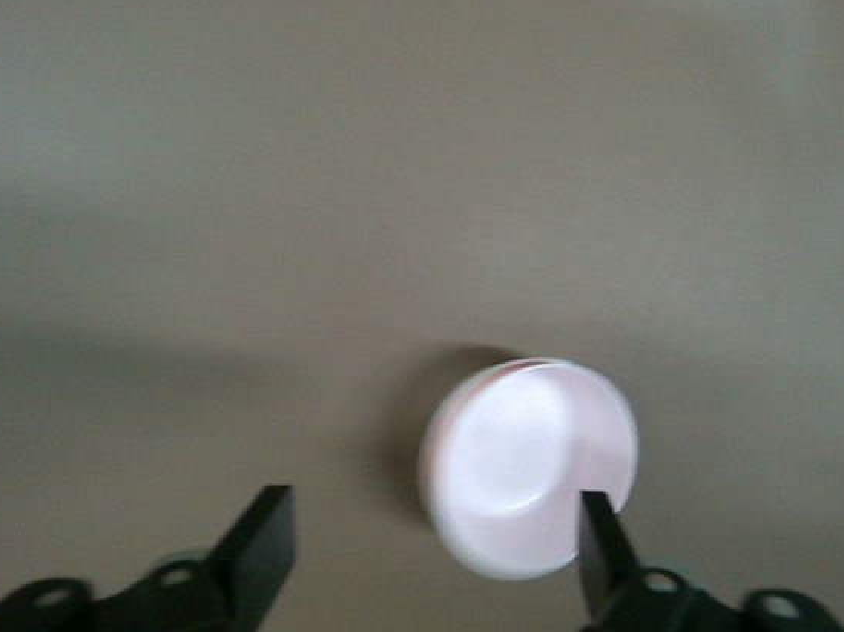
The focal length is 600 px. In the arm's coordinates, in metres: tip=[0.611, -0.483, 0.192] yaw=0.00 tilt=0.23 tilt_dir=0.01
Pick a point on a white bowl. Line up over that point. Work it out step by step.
White bowl: pixel (465, 545)
Going straight down, the gripper lands at: (381, 390)
Offset right in the image ≈ 0.040 m
Offset up in the image ≈ -0.082 m
Image right, in the arm's axes = (cos(yaw), sin(yaw)) = (cos(0.00), sin(0.00)) = (1.000, 0.000)
Image up, in the arm's axes = (-sin(yaw), cos(yaw)) = (0.000, 1.000)
Move = offset right × image right + offset up × image up = 0.040 × (1.000, 0.000) + (-0.082) × (0.000, 1.000) = (0.040, -0.082) m
Goal = tip + move = (0.611, -0.483) + (0.040, -0.082) = (0.651, -0.565) m
Distance to move = √(0.040² + (-0.082)²) = 0.091 m
Lined up before the move (within 0.02 m)? 0.091 ≥ 0.02, so no
